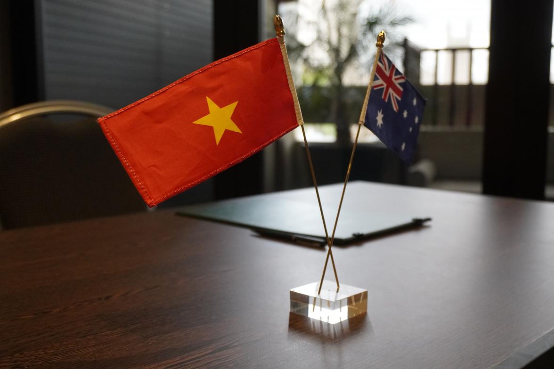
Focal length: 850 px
1. To pick up the pen on table, how wide is it across?
To grasp the pen on table, the gripper must open about 1.0 cm.
2. What is the longest measurement of the black folder?
The true length of the black folder, not its pixel size, is 33.8 cm.
